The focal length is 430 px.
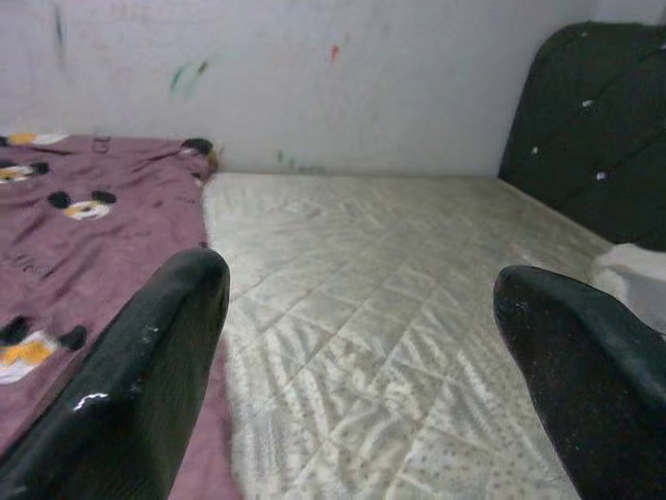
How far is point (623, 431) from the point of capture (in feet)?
0.20

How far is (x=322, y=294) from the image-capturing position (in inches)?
30.47

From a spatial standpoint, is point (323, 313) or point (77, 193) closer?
point (323, 313)

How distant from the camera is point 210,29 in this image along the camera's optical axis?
1090mm

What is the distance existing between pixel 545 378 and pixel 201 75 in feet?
4.02

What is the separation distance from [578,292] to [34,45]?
1.28m

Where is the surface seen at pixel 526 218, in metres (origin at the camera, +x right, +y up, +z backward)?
(0.564, 0.093, -1.245)

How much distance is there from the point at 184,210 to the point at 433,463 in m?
0.72

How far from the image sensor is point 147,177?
1040 mm

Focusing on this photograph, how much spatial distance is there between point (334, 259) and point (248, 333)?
28.8 centimetres

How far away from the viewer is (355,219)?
1079mm

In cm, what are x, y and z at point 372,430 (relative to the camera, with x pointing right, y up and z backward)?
(4.6, -22.6, -52.9)

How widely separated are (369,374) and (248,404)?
17.8 cm

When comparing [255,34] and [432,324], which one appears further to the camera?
[255,34]

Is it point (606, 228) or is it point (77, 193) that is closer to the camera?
point (77, 193)

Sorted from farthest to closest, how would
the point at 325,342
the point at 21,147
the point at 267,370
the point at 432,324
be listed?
the point at 21,147 → the point at 432,324 → the point at 325,342 → the point at 267,370

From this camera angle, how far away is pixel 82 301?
64.4cm

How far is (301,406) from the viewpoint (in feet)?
1.80

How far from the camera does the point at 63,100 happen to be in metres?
1.06

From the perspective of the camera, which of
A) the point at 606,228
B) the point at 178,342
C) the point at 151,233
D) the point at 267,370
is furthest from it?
the point at 606,228

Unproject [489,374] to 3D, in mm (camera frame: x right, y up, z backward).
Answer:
(237, -191, -646)

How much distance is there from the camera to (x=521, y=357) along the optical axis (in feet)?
0.30

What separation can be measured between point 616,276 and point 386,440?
2.077 feet
